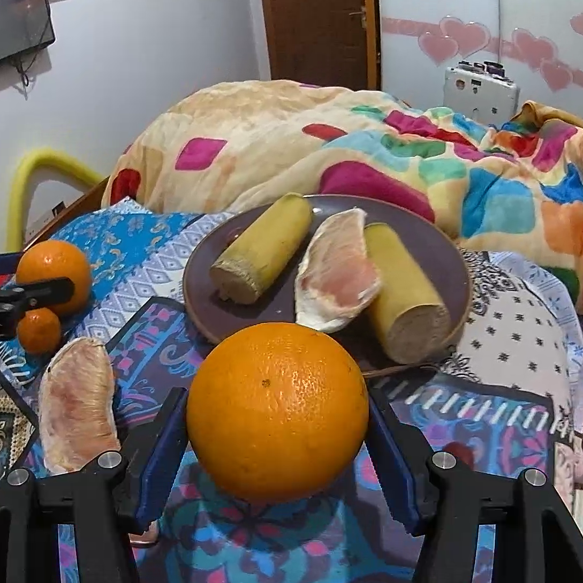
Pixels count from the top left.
Question: Tell me if the large orange at pixel [278, 409] would slide into a 24 millimetres opening without touching the sides.
A) Yes
B) No
Answer: B

Question: Out of the brown plate and the colourful blanket at pixel [543, 187], which is closer in?
A) the brown plate
B) the colourful blanket
Answer: A

Question: From the brown plate at pixel [216, 318], how far is the colourful blanket at pixel [543, 187]?
A) 565 millimetres
B) 995 millimetres
Answer: A

